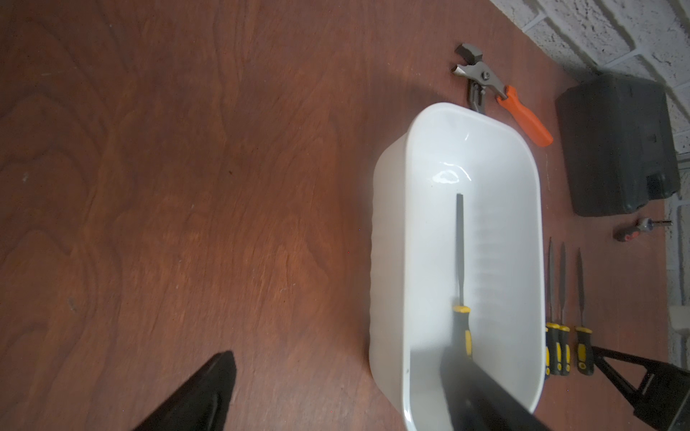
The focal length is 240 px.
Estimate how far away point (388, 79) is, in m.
0.257
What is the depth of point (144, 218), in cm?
16.0
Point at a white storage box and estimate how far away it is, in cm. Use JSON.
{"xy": [458, 151], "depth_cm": 26.2}
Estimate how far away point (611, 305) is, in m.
0.432
